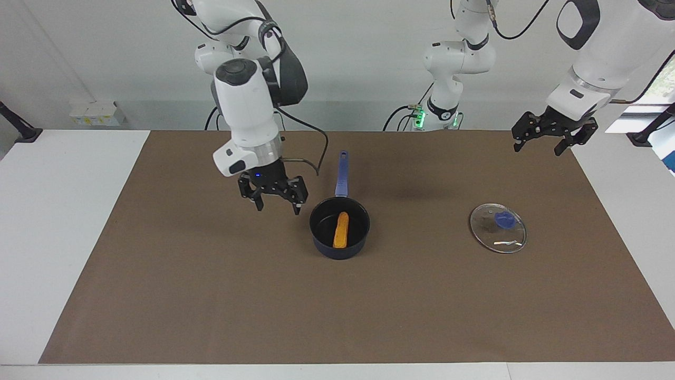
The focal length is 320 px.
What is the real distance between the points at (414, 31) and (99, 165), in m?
1.465
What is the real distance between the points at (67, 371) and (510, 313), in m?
1.095
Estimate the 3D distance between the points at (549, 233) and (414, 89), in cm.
113.7
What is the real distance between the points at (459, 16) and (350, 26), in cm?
66.7
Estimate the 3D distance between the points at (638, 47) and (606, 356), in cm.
72.7
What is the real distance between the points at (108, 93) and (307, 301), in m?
1.777
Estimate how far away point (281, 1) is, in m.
1.464
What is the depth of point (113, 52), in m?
1.635
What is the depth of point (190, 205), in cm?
103.5
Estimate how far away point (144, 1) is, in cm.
144.3
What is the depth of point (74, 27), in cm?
152.8
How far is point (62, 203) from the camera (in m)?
1.027
